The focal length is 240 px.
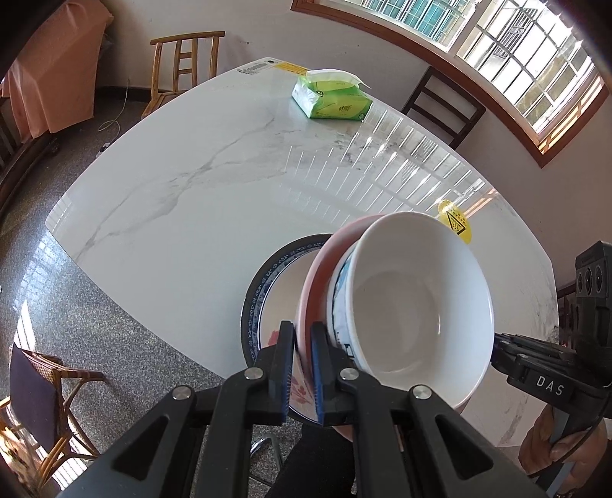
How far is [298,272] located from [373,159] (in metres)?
0.280

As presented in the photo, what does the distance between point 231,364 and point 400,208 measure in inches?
12.55

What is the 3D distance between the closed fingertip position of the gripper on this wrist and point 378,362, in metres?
0.055

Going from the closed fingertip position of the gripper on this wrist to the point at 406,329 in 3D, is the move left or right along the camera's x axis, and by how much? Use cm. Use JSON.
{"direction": "right", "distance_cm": 7.1}

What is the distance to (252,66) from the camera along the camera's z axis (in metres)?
0.441

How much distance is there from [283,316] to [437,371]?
13.3 cm

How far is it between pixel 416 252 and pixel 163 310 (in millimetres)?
231

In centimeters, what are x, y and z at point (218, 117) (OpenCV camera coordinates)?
(-14.3, -25.2, 32.8)

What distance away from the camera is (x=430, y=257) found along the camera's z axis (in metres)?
0.145

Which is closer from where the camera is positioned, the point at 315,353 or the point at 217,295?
the point at 315,353

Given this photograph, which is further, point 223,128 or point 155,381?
point 155,381

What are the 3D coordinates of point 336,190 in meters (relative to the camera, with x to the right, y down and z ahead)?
(0.048, -0.104, 0.316)

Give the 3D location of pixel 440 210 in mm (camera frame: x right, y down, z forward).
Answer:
(256, -99, 371)

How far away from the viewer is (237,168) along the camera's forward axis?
0.957 feet

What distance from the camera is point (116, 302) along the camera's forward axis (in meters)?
0.192

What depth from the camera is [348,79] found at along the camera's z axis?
33.9cm

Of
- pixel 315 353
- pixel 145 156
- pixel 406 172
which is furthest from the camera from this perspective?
pixel 406 172

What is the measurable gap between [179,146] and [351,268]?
0.330m

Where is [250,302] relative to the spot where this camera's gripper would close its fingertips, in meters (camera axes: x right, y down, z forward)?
(-0.044, -0.002, 0.068)

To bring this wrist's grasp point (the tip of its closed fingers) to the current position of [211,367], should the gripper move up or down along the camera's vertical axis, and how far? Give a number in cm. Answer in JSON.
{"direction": "down", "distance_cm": 6.4}

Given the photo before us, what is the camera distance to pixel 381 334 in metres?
0.138

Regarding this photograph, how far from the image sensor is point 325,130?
1.225 ft

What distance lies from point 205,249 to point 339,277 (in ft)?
0.588

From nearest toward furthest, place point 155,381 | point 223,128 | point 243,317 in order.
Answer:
point 243,317, point 223,128, point 155,381

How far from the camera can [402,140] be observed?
1.434 ft

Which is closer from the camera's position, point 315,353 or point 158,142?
point 315,353

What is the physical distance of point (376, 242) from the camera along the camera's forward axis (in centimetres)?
13.4
